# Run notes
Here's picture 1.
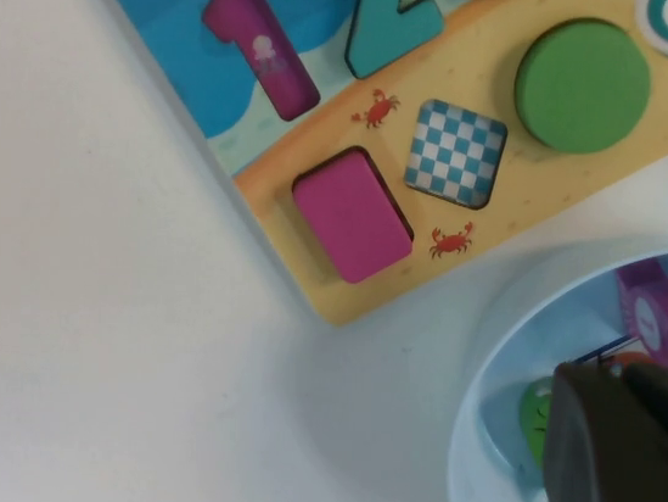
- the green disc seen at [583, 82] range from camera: 19.1 cm
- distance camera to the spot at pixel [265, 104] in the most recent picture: 19.9 cm
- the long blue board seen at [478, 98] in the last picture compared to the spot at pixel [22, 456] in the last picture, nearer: The long blue board seen at [478, 98] in the last picture
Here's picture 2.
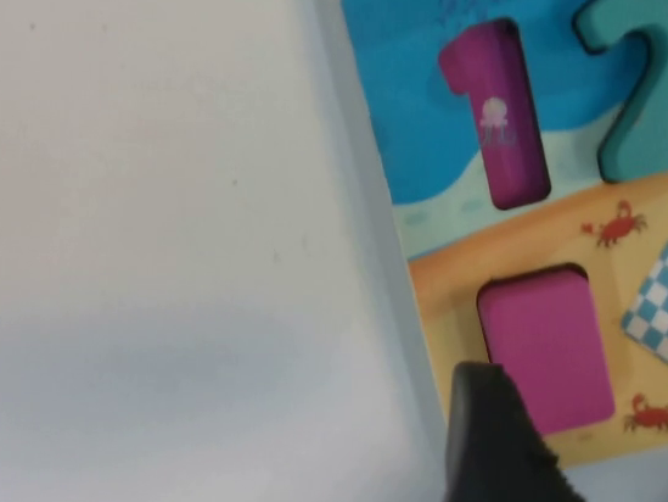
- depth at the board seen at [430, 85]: 15.2 cm
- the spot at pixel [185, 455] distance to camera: 17.1 cm
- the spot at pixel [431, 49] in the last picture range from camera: 15.1 cm
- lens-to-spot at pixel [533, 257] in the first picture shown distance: 21.6 cm
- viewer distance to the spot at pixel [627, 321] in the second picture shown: 15.9 cm
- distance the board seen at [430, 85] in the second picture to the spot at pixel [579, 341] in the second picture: 6.1 cm
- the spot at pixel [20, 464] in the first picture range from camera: 23.8 cm
